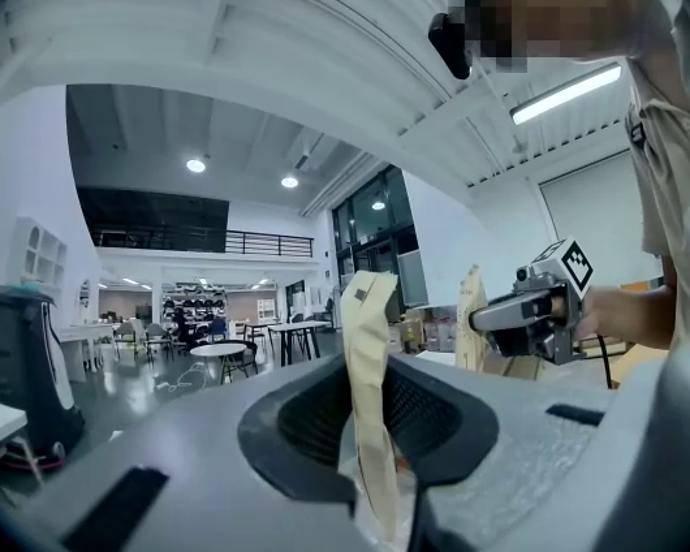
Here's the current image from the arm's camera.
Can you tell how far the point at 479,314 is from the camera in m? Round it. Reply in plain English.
The distance from the camera to the point at 479,314 is 0.2 metres.

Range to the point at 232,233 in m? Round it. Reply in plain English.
The distance from the camera to the point at 232,233 is 6.3 metres.

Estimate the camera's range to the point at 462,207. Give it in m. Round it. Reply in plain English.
The camera's distance to the point at 462,207 comes out to 3.1 metres.

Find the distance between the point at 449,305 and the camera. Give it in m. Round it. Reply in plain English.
The depth of the point at 449,305 is 3.2 metres.

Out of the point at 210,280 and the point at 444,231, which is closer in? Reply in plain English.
In the depth comparison of the point at 210,280 and the point at 444,231, the closer one is the point at 444,231.

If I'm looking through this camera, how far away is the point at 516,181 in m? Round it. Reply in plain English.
The point at 516,181 has a depth from the camera of 2.3 metres.

